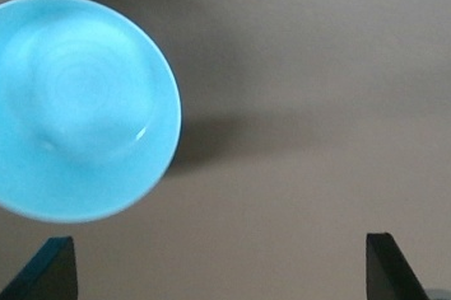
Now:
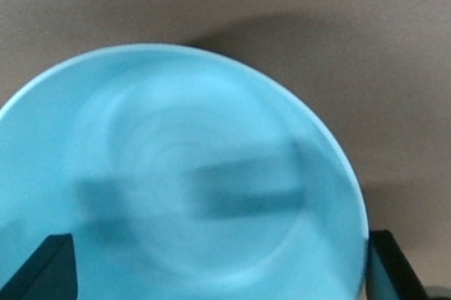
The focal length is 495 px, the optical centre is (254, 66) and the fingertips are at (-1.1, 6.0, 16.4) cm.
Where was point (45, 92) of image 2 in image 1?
out of view
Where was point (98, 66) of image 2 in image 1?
[22, 10]
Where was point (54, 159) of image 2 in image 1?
out of view
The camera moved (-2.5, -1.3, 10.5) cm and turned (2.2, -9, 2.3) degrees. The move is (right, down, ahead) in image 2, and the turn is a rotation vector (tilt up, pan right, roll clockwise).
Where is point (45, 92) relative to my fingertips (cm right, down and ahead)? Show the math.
Same point in image 1: out of view, so can't triangulate
Estimated depth ≈ 15.0 cm
Right of the camera = (x − centre x) × depth ÷ focal length = (45 − 254) × 15.0 ÷ 495 = -6.3 cm
Down from the camera = (y − centre y) × depth ÷ focal length = (92 − 66) × 15.0 ÷ 495 = 0.8 cm
Offset = (right, down, depth) − fingertips = (-6.3, 0.8, 15.0) − (-1.1, 6.0, 16.4) = (-5.2, -5.2, -1.4) cm
Between the fingers? no
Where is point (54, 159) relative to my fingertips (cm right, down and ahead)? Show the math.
Same point in image 1: out of view, so can't triangulate
Estimated depth ≈ 17.5 cm
Right of the camera = (x − centre x) × depth ÷ focal length = (54 − 254) × 17.5 ÷ 495 = -7.1 cm
Down from the camera = (y − centre y) × depth ÷ focal length = (159 − 66) × 17.5 ÷ 495 = 3.3 cm
Offset = (right, down, depth) − fingertips = (-7.1, 3.3, 17.5) − (-1.1, 6.0, 16.4) = (-6.0, -2.7, 1.1) cm
Between the fingers? no
